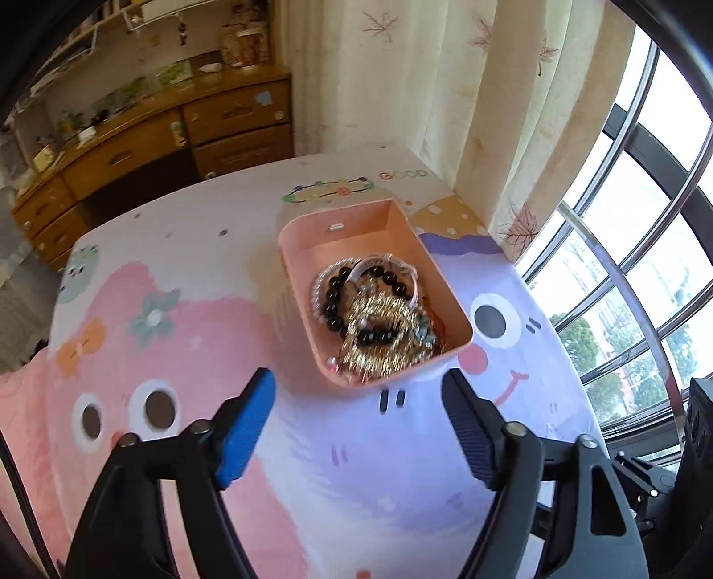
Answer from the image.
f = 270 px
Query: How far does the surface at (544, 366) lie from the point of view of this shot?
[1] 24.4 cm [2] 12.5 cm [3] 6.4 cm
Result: 1
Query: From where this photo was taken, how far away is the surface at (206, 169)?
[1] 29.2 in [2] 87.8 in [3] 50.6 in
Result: 1
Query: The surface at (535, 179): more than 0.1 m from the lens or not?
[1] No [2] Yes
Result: 2
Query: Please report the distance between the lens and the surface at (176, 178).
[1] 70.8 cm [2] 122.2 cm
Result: 1
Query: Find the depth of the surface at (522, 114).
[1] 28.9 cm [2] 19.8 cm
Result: 2
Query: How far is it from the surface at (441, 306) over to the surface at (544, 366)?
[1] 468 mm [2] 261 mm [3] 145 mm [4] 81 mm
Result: 3
